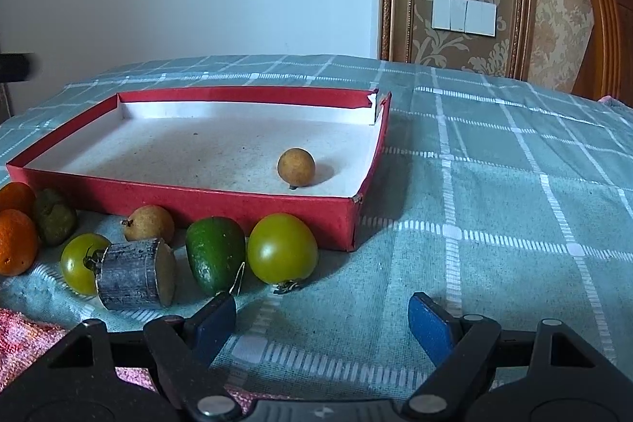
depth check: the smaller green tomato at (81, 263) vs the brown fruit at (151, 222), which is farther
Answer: The brown fruit is more distant.
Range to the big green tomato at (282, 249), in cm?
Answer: It's about 16.2 centimetres away.
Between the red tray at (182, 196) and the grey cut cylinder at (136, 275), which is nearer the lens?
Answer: The closer one is the grey cut cylinder.
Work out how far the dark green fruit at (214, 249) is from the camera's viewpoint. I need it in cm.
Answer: It's 16.3 centimetres away.
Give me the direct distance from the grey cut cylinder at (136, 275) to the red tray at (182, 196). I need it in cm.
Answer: Approximately 6.2 centimetres.
